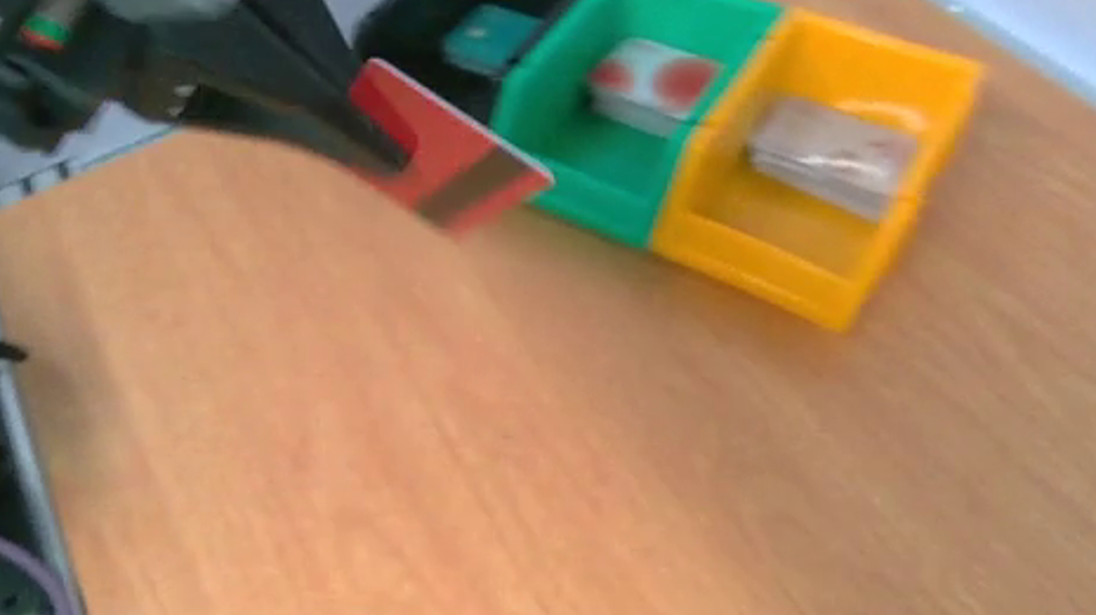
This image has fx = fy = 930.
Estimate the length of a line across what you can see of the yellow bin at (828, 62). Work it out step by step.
True span ≈ 12.2 cm
Opposite edges: (715, 106), (917, 207)
Span in the image = √((917 − 715)² + (207 − 106)²) = 226 px
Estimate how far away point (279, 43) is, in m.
0.226
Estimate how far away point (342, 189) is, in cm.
64.5
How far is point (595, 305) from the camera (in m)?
0.562
